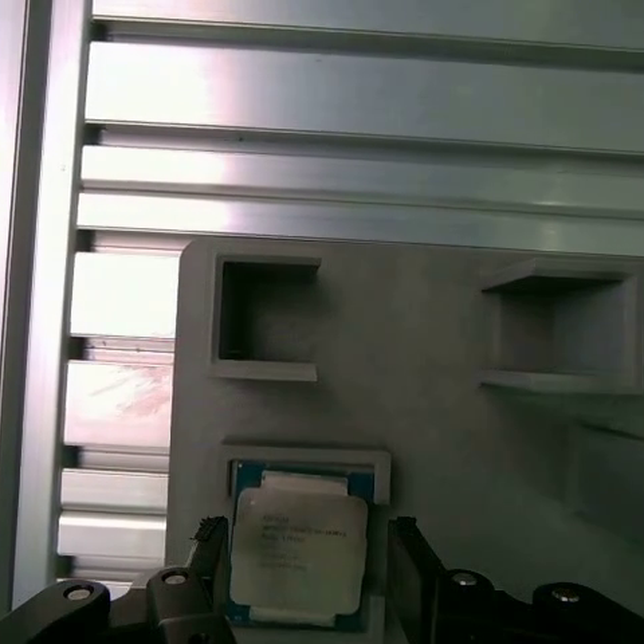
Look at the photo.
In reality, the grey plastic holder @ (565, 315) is 4.8 centimeters wide.
